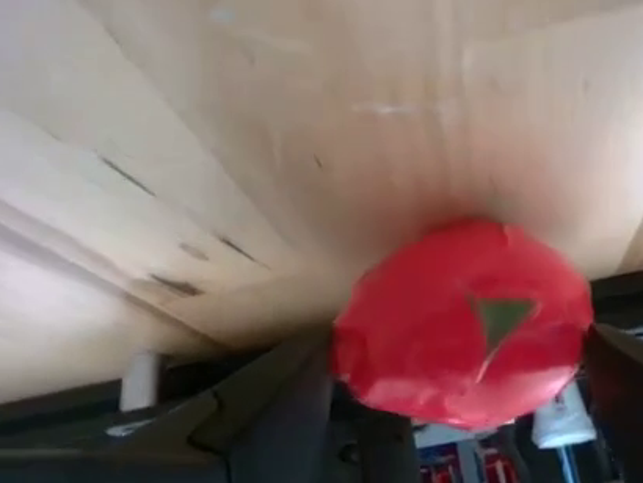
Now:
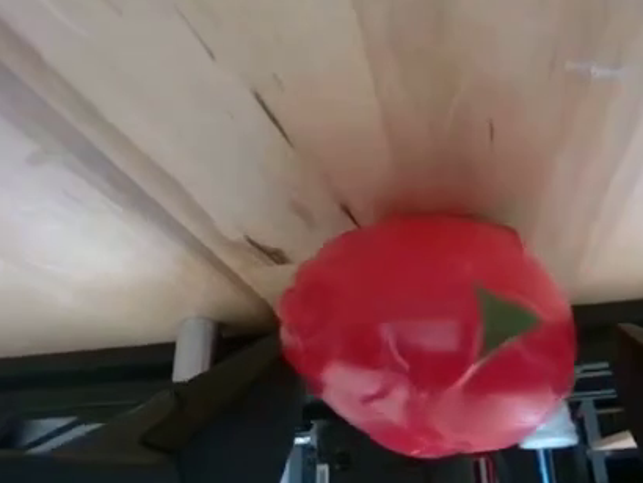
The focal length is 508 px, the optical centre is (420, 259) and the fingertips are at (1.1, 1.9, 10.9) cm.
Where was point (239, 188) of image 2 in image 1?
[127, 235]
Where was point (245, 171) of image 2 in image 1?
[125, 220]
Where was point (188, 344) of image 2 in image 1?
[135, 378]
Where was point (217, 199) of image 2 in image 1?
[111, 245]
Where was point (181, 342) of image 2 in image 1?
[127, 377]
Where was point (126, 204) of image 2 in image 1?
[33, 260]
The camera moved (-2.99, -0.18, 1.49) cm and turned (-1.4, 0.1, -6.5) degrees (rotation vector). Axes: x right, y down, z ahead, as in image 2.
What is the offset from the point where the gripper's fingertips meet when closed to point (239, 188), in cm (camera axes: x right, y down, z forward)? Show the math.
Match in image 1: (127, 235)
Lens distortion: small
Without the rotation = (127, 235) rotated by (1.4, -0.1, 6.5) degrees = (130, 189)
Parallax in x = 130 - 239 = -109 px
Pixels from centre = 130 - 420 = -290 px
Depth = (focal length × move right - pixels from centre × move ahead) / parallax = (508 × (-2.99) - (-290) × 1.49) / (-109) = (-1518.92 - (-432.1)) / (-109) = -1086.82 / (-109) = 10.0 cm
Right of the camera = (x - centre x) × depth / focal length = (239 - 420) × 10.0 / 508 = -3.6 cm
Down from the camera = (y - centre y) × depth / focal length = (188 - 259) × 10.0 / 508 = -1.4 cm
Offset = (right, down, depth) - fingertips = (-3.6, -1.4, 10.0) - (1.1, 1.9, 10.9) = (-4.7, -3.3, -0.9) cm
Between the fingers? no
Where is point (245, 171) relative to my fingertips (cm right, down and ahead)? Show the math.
Match in image 1: (125, 220)
Lens distortion: small
Without the rotation = (125, 220) rotated by (1.4, -0.1, 6.5) degrees = (130, 174)
Parallax in x = 130 - 245 = -115 px
Pixels from centre = 130 - 420 = -290 px
Depth = (focal length × move right - pixels from centre × move ahead) / parallax = (508 × (-2.99) - (-290) × 1.49) / (-115) = (-1518.92 - (-432.1)) / (-115) = -1086.82 / (-115) = 9.5 cm
Right of the camera = (x - centre x) × depth / focal length = (245 - 420) × 9.5 / 508 = -3.3 cm
Down from the camera = (y - centre y) × depth / focal length = (171 - 259) × 9.5 / 508 = -1.6 cm
Offset = (right, down, depth) - fingertips = (-3.3, -1.6, 9.5) - (1.1, 1.9, 10.9) = (-4.4, -3.5, -1.4) cm
Between the fingers? no
